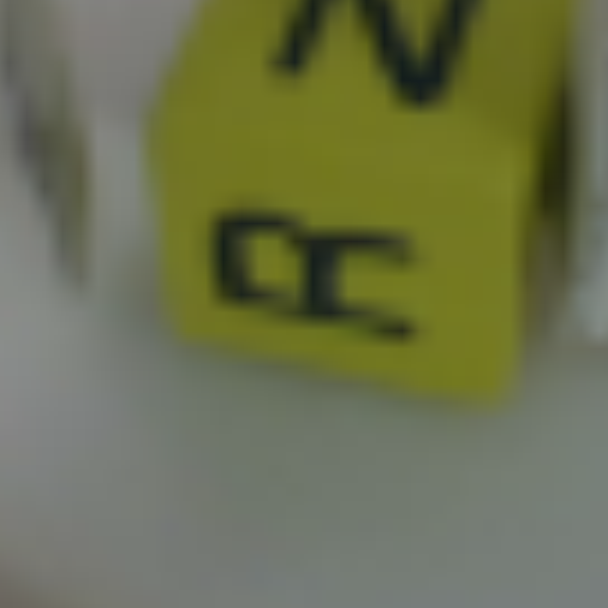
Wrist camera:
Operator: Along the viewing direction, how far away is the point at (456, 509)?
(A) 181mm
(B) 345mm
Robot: A
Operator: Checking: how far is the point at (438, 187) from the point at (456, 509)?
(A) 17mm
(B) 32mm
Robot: B
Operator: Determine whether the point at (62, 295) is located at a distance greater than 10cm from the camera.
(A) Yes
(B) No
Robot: A
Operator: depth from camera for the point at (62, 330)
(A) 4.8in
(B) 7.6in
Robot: B
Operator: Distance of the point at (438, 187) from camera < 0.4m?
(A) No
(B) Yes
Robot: B
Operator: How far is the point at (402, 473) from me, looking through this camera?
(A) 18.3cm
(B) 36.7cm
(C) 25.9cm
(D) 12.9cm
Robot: A
